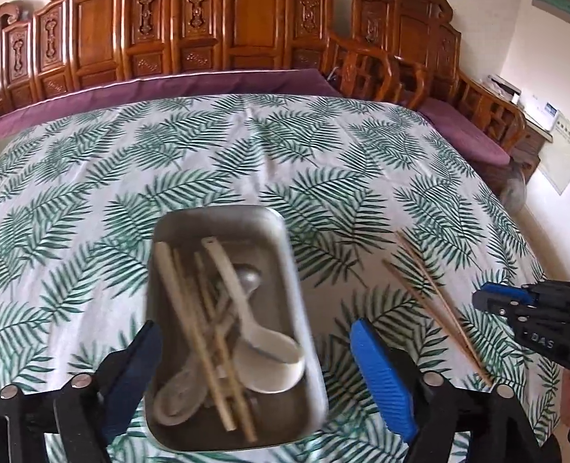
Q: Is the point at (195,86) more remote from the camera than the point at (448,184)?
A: Yep.
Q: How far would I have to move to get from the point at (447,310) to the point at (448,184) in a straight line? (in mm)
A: 287 mm.
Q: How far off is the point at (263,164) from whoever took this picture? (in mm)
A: 411 mm.
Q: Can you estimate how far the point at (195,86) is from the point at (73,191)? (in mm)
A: 736 mm.
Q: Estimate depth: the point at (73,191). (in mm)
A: 325 mm.
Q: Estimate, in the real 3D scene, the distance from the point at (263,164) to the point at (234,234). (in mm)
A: 160 mm.
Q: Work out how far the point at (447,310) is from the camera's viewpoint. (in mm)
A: 285 mm.
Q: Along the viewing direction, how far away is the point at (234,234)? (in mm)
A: 290 mm.
